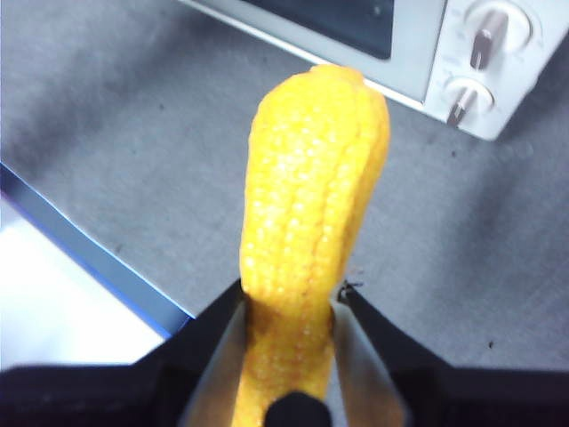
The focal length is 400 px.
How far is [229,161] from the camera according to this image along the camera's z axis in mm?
409

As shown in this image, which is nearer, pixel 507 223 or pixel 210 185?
pixel 507 223

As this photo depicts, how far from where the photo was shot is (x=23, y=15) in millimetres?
519

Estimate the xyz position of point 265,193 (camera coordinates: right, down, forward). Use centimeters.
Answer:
(-0.7, -0.5, 10.5)

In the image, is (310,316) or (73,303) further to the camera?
(73,303)

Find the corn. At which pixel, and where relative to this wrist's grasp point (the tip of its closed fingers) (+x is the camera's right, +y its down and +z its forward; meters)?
(311, 222), offset (0.005, -0.023, -0.030)

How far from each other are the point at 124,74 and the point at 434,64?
343 millimetres

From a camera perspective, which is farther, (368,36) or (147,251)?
(147,251)

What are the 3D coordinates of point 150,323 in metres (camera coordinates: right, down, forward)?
(-0.134, 0.106, 0.383)

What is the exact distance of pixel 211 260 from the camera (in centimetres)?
38.6

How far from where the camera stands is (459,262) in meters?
0.345

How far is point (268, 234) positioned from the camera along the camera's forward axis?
0.106 metres

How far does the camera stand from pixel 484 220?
35.0 centimetres

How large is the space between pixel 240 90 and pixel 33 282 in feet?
0.965

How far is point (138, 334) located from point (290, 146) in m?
0.343

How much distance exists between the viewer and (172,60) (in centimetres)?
45.5

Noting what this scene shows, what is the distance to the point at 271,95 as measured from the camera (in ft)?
0.360

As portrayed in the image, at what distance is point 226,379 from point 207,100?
0.379 metres
